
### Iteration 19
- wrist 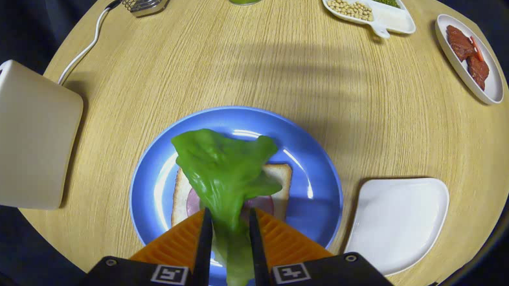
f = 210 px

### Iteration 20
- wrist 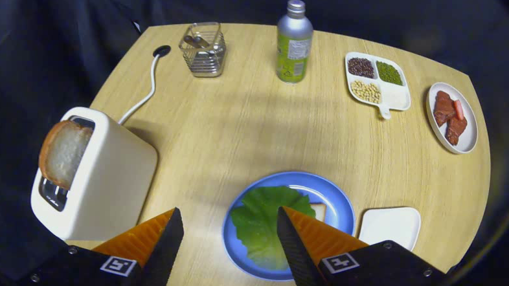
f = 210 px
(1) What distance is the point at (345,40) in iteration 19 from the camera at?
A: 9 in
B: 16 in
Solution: A
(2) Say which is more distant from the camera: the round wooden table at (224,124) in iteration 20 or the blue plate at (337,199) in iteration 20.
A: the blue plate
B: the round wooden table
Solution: B
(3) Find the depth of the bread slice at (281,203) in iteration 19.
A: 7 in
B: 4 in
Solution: A
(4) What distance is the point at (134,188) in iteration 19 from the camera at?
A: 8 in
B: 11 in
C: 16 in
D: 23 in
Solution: A
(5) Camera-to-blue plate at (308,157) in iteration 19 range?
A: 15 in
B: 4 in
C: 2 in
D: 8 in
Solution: D
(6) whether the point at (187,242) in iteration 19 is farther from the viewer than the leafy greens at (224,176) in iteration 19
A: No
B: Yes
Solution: A
